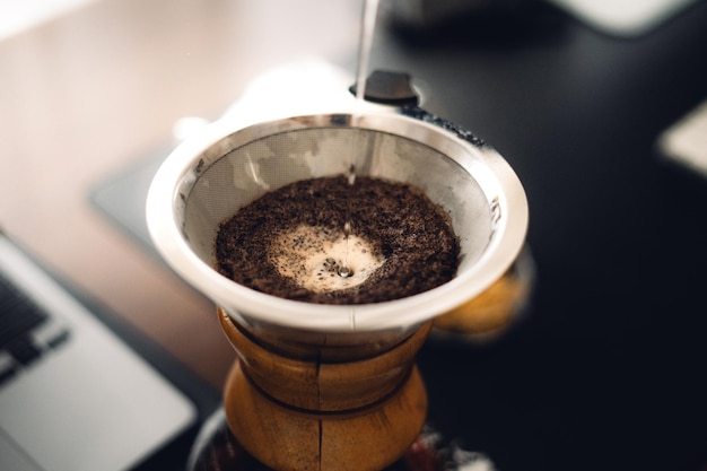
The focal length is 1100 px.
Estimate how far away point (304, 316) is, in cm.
32.5
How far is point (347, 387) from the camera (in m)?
0.37
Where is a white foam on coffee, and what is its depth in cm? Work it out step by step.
Position in the image: (323, 258)
Endpoints: (269, 252), (381, 264)
Apparent span = sqrt((381 - 269)^2 + (264 - 252)^2) = 113 px
True span: about 3.9 cm
Distance = focal length * true span / apparent span = 1100 * 3.9 / 113 = 38.0 cm
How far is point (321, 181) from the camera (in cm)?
40.5
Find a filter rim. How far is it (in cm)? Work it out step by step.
Position in the image: (339, 314)
Endpoints: (149, 229), (525, 233)
Apparent span = sqrt((525 - 149)^2 + (233 - 229)^2) = 376 px
True span: about 11.7 cm
Distance = focal length * true span / apparent span = 1100 * 11.7 / 376 = 34.2 cm
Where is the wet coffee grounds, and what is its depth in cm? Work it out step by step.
Position in the image: (371, 221)
Endpoints: (217, 237), (456, 240)
Apparent span = sqrt((456 - 217)^2 + (240 - 237)^2) = 239 px
True span: about 8.5 cm
Distance = focal length * true span / apparent span = 1100 * 8.5 / 239 = 39.1 cm
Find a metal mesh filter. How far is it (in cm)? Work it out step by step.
Position in the image: (330, 154)
Endpoints: (150, 205), (526, 208)
Apparent span = sqrt((526 - 150)^2 + (208 - 205)^2) = 376 px
True span: about 12.9 cm
Distance = focal length * true span / apparent span = 1100 * 12.9 / 376 = 37.7 cm
